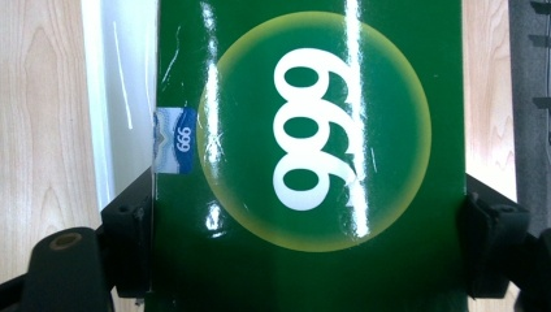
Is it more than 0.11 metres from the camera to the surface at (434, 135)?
No

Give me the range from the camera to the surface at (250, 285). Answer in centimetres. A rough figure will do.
Close to 7 centimetres.

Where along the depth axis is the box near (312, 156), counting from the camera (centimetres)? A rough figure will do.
Somewhere near 7 centimetres.

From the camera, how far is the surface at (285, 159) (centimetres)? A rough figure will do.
7 centimetres.

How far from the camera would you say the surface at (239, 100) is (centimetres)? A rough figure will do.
About 7 centimetres from the camera.

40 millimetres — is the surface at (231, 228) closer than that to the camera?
No

